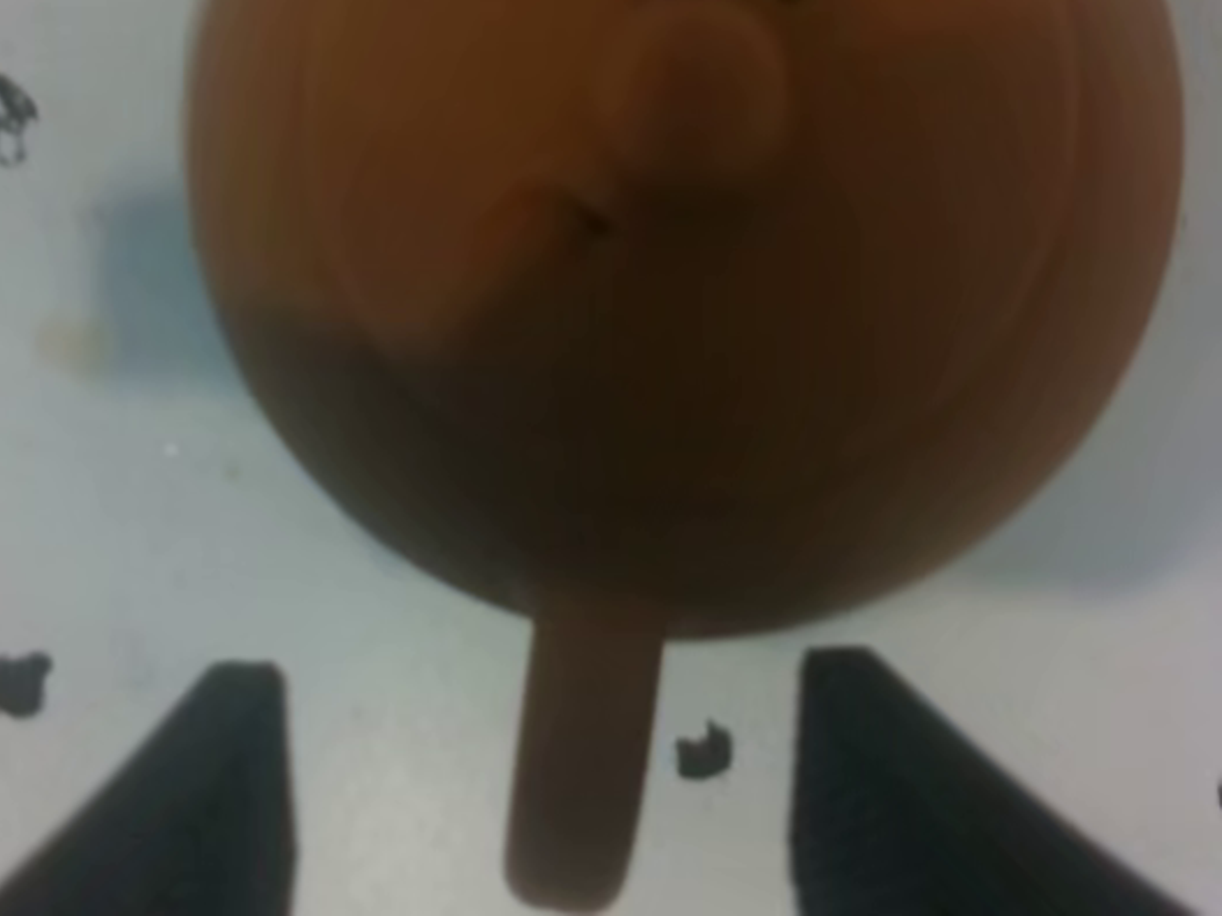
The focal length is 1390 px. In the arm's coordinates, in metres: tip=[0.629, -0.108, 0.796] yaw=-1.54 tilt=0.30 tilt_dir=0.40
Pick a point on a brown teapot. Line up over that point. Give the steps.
Brown teapot: at (687, 221)
Where the gripper would land: (529, 726)
Offset right in the picture ≈ 0.012 m
Offset up in the picture ≈ 0.043 m
Picture right, in the arm's axes = (cos(yaw), sin(yaw)) = (cos(-1.54), sin(-1.54)) = (0.031, -1.000)
Picture up, in the arm's axes = (-sin(yaw), cos(yaw)) = (1.000, 0.031)
Move = offset right × picture right + offset up × picture up = 0.012 × (0.031, -1.000) + 0.043 × (1.000, 0.031) = (0.043, -0.011) m
Goal = tip + move = (0.629, -0.108) + (0.043, -0.011) = (0.672, -0.119) m
Distance to move = √(0.043² + (-0.011)²) = 0.044 m
Lined up to begin with (within 0.02 m)? 0.044 ≥ 0.02, so no
